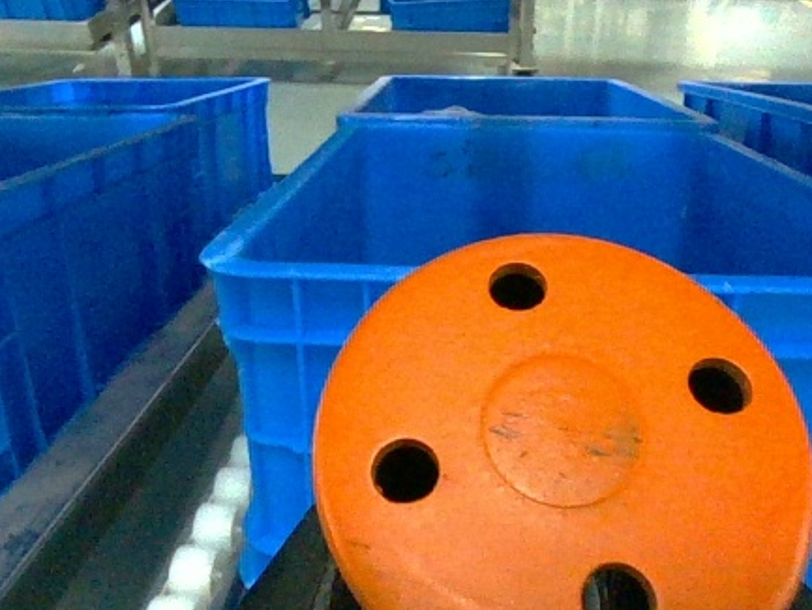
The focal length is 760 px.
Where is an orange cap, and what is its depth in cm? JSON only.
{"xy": [563, 473], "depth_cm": 6.2}
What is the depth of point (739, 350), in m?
0.069
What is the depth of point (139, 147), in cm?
56.9
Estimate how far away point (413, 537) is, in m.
0.064
